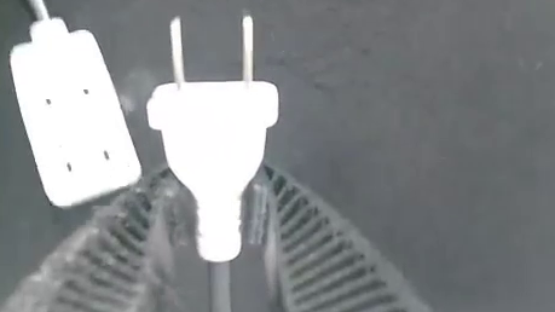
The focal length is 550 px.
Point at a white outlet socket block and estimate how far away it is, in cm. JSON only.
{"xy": [71, 115], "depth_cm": 17.6}
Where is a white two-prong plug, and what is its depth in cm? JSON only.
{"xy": [213, 121], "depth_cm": 11.7}
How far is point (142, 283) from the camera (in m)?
0.090
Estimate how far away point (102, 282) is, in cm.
9.0
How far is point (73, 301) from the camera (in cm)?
8.6
